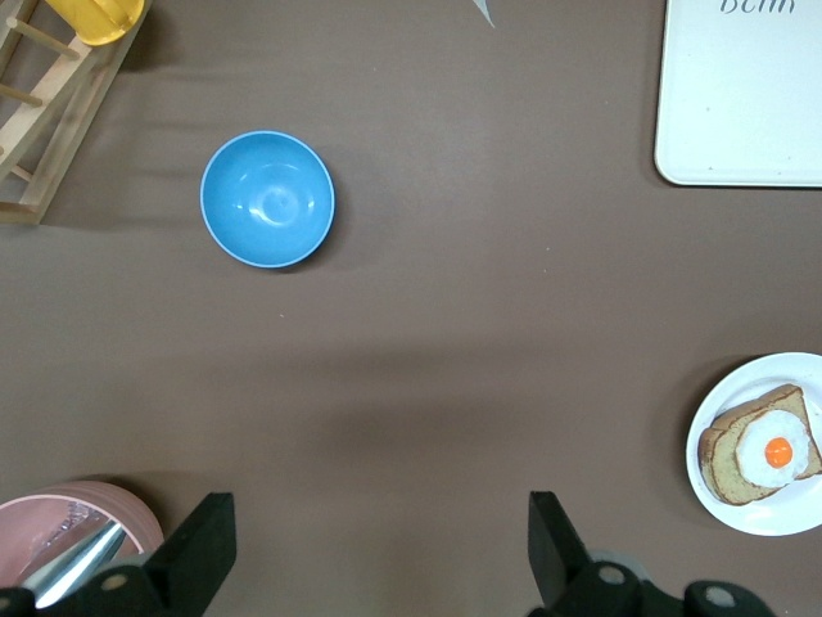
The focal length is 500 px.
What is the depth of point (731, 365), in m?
0.578
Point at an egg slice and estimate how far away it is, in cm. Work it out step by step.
Pixel: (775, 444)
Endpoints: (773, 410), (773, 487)
Size in the image = 487 - 410 = 77 px
Actual size: about 8.5 cm
Depth = focal length * actual size / size in the image = 500 * 8.5 / 77 = 55.2 cm
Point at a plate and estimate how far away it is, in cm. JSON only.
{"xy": [791, 510], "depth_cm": 58.2}
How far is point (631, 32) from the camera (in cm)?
52.5
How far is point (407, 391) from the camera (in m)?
0.575
